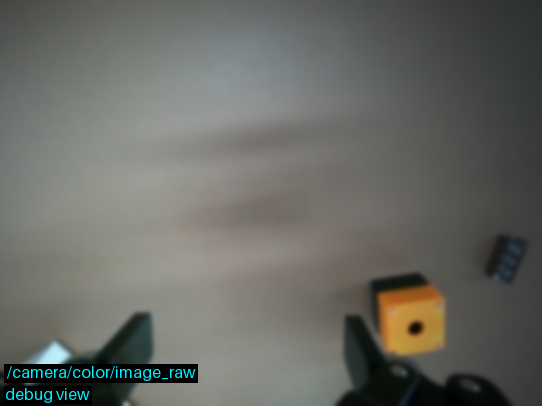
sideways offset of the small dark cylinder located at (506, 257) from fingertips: right 13 inches
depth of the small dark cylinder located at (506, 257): 17 inches
